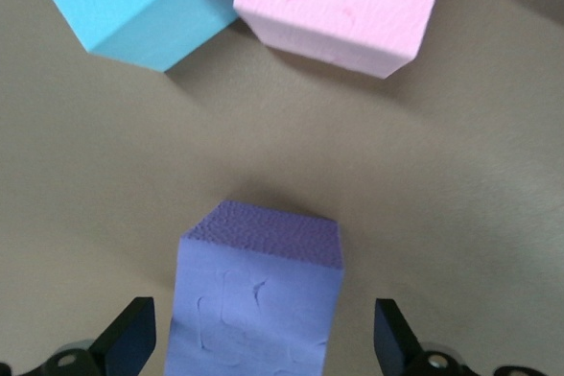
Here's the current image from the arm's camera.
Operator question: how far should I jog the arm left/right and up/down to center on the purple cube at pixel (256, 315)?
0.001 m to the left, then 0.016 m up
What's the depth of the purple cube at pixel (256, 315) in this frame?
0.133 m
